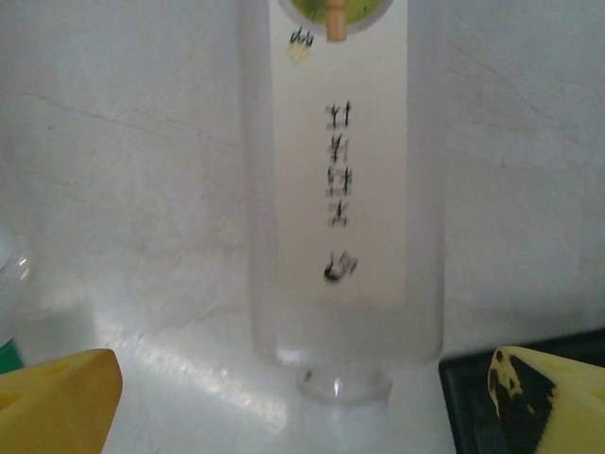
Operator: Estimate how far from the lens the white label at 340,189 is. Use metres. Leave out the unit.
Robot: 0.094
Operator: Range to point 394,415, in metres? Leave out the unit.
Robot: 0.160
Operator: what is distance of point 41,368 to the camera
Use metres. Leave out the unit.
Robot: 0.079
